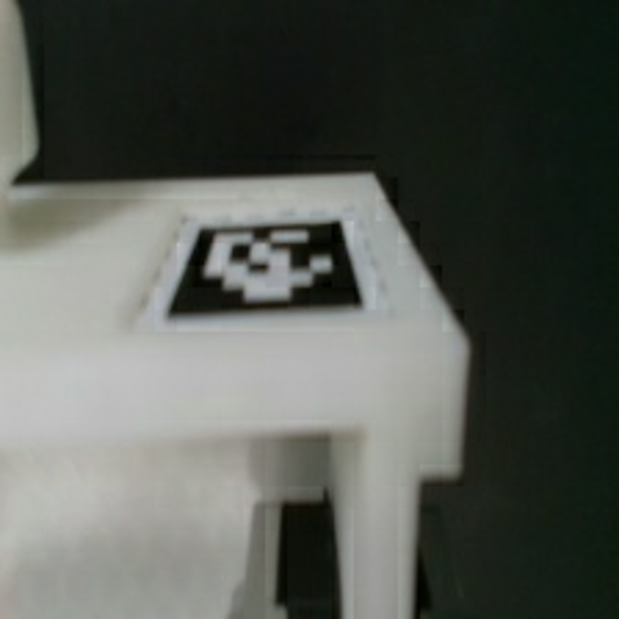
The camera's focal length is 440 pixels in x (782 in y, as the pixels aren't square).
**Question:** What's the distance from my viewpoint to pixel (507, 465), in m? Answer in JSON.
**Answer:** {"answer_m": 0.155}

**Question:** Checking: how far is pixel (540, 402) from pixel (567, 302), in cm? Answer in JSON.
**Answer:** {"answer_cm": 2.1}

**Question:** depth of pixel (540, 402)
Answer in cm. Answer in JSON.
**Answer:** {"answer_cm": 15.0}

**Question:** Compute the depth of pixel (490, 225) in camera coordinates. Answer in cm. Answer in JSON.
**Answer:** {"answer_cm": 13.7}

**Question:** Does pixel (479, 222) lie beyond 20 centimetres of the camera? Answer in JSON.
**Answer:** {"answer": false}

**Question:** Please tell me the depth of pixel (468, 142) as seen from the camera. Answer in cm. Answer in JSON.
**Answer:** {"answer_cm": 13.1}

